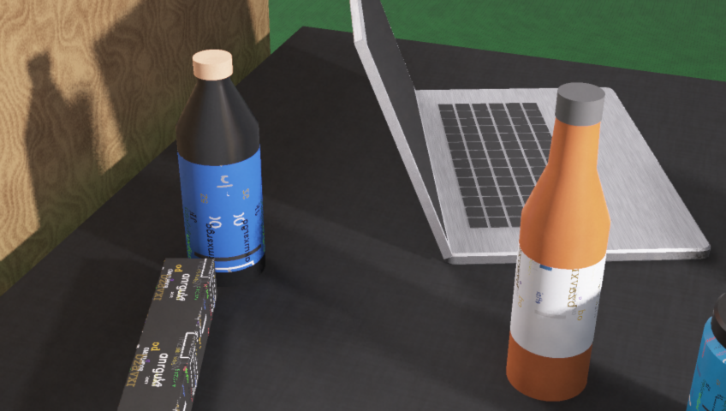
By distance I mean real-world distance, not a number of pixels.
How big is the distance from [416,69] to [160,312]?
0.598 meters

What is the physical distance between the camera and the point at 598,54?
9.720 ft

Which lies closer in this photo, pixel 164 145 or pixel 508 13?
pixel 164 145

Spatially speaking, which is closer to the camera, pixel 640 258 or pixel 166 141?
pixel 640 258

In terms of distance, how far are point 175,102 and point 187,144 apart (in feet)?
1.352

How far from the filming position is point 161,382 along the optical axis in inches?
27.81

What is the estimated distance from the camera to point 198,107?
803 millimetres

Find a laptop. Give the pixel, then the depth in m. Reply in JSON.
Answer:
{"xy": [504, 157], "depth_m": 1.048}

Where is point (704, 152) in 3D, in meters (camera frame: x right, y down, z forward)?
(0.359, -0.055, 1.087)

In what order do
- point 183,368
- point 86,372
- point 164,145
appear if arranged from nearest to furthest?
point 183,368
point 86,372
point 164,145

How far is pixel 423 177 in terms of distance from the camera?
2.869ft

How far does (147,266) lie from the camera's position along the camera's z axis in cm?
89.6

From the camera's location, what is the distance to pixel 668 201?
97.4 cm

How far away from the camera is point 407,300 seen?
855 millimetres

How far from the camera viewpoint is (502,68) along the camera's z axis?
4.191ft

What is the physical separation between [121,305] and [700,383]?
0.457m

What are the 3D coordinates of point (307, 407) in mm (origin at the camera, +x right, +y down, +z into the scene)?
(-40, 145, 742)

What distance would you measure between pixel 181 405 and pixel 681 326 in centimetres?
40.2
